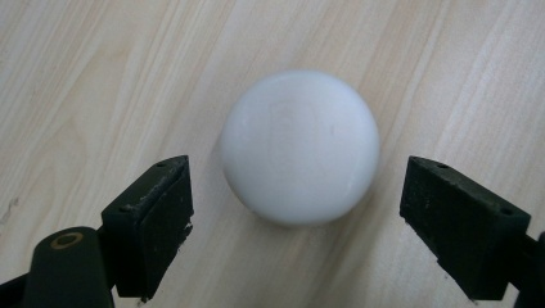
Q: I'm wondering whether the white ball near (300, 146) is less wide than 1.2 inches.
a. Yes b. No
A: b
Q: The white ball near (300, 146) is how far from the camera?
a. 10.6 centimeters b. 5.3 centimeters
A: a
